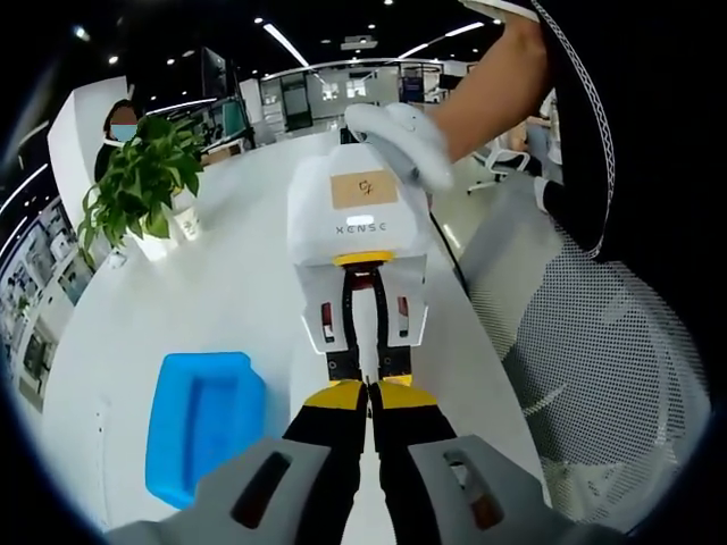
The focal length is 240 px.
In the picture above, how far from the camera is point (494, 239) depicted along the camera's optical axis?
10.47 inches

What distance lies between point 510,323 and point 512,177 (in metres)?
0.17

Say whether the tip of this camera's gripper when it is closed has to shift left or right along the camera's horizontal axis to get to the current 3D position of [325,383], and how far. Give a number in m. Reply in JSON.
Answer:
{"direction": "left", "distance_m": 0.047}

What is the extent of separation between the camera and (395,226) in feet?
0.29

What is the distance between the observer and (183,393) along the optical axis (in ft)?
0.62

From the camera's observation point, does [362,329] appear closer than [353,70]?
Yes

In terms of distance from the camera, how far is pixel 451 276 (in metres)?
0.32

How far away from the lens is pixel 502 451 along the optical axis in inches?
5.81

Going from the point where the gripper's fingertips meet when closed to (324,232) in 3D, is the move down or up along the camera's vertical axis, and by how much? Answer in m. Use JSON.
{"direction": "up", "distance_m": 0.075}

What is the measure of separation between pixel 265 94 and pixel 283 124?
3.025 ft

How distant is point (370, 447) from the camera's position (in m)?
0.17

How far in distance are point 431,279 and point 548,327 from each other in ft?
0.55

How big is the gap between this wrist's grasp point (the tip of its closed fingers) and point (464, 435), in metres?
0.13

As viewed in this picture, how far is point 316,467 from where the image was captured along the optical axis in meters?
0.04

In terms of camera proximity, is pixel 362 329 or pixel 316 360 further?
pixel 362 329

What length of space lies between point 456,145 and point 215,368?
1.054ft

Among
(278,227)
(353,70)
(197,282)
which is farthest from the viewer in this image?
(353,70)

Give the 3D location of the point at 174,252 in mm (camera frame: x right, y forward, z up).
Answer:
(-478, 448, 54)

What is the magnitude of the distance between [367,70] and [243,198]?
5.31 metres

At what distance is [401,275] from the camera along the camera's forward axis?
0.15 meters

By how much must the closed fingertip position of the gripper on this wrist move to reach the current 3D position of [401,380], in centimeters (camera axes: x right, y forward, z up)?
(2.0, 4.0, -1.6)

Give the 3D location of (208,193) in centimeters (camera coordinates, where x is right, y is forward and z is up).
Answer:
(-62.2, 74.5, 31.5)

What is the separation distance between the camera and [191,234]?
1.528 ft

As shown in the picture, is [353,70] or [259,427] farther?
[353,70]

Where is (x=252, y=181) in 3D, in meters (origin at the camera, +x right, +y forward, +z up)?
(-0.412, 0.738, 0.333)

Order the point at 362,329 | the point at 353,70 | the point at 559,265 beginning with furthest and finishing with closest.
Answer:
the point at 353,70 → the point at 362,329 → the point at 559,265

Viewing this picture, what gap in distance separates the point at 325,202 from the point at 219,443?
25.2 centimetres
